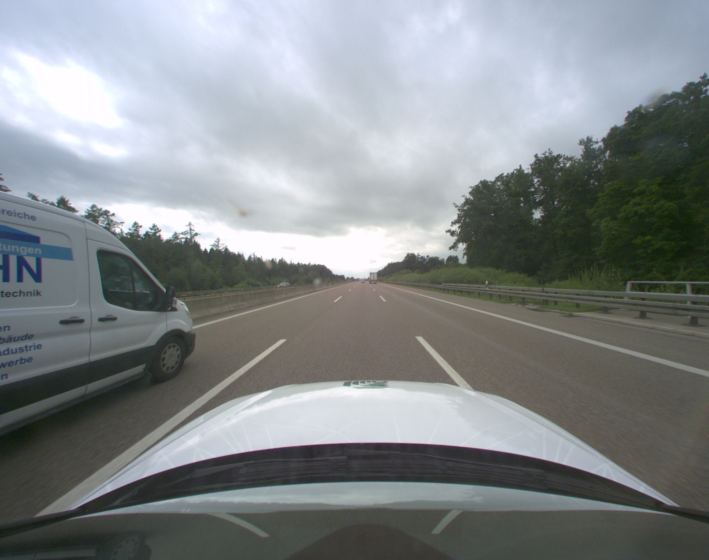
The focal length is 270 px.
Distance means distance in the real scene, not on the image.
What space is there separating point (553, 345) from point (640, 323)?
4.50m

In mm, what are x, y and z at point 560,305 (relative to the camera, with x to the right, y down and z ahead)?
(9564, 1166, 12483)

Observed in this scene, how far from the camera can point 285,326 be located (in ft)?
30.1

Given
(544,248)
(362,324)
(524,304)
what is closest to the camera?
(362,324)

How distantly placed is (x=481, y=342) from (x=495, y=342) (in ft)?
1.04

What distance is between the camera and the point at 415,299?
63.7 ft

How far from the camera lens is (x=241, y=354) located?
18.8ft

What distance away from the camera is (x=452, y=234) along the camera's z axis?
237 ft

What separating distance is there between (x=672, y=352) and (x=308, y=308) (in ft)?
42.7

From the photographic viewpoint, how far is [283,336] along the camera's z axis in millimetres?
7494

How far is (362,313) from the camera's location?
12.1m

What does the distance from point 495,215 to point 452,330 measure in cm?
4976

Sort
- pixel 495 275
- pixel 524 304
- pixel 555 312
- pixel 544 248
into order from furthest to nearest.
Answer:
pixel 544 248
pixel 495 275
pixel 524 304
pixel 555 312

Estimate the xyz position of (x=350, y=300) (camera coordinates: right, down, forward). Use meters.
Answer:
(-0.29, 1.48, 20.05)

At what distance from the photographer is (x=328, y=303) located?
57.5 ft

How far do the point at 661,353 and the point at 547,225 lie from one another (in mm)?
58765

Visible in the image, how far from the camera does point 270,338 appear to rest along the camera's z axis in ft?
24.3

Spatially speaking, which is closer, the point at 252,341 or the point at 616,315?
the point at 252,341

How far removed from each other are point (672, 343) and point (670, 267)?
2981 cm

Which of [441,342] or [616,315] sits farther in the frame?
[616,315]

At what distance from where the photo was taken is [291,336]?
7.53 m

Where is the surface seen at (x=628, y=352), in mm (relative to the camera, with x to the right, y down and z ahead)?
(5457, 1424, 5310)

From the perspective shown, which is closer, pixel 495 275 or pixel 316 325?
pixel 316 325
